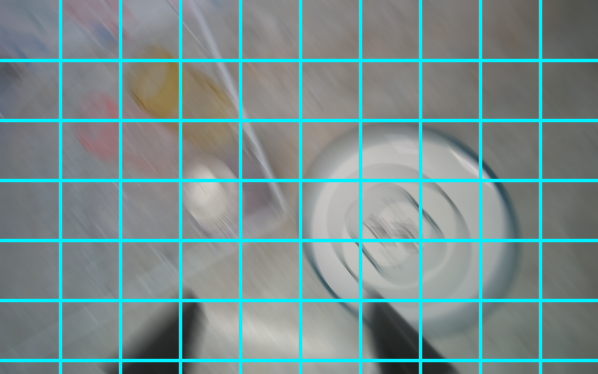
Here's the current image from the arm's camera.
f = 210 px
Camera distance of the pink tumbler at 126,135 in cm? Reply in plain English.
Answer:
Maybe 24.5 centimeters.
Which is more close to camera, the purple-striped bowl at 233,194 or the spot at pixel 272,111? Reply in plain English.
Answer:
I'd say the purple-striped bowl at 233,194.
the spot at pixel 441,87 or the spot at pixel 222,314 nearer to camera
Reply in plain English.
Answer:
The spot at pixel 441,87.
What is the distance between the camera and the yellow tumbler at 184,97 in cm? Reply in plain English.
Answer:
Somewhere near 22.3 centimeters.
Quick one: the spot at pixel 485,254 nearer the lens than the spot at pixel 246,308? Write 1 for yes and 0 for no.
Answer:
1
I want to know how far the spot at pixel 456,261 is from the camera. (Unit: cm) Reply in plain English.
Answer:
Roughly 19.2 centimeters from the viewpoint.
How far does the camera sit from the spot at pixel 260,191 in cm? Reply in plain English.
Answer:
The spot at pixel 260,191 sits about 24.6 centimeters away.
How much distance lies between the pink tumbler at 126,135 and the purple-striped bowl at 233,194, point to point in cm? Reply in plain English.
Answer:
About 14.4 centimeters, straight-line.
